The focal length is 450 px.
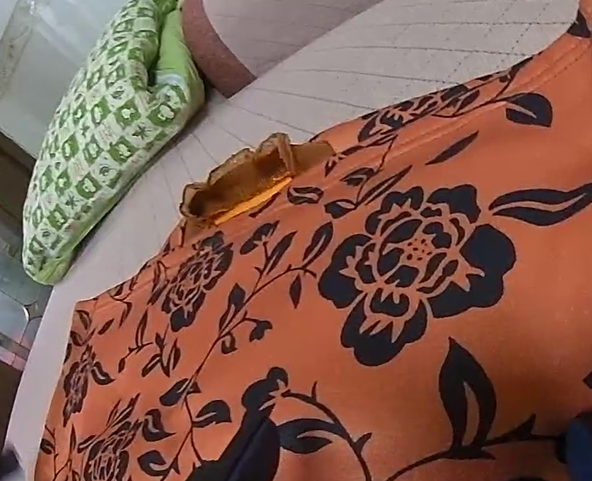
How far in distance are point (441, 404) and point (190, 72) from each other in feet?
2.240

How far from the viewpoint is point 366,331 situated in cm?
14.6

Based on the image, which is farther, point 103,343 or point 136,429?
point 103,343

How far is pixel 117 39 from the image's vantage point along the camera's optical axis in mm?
702

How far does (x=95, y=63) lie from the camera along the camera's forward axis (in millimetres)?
698

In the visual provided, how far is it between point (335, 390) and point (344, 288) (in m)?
0.041

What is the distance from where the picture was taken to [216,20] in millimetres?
633

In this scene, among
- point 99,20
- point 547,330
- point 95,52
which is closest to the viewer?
point 547,330

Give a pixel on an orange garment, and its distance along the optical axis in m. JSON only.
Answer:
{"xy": [484, 293], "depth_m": 0.120}

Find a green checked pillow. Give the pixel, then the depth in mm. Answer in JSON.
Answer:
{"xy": [112, 132], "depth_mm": 659}

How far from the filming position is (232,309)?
0.228m

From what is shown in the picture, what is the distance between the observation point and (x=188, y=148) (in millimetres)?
644

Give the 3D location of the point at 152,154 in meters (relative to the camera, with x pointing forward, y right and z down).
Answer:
(0.693, -0.237, -0.140)

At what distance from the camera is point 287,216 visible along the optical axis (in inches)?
9.62

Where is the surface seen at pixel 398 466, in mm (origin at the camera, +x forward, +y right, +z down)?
(111, 26, 62)

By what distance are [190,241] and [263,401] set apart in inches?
8.13

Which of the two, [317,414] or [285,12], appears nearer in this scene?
[317,414]

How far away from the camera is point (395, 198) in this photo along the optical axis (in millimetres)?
181

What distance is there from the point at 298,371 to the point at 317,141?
17.9cm
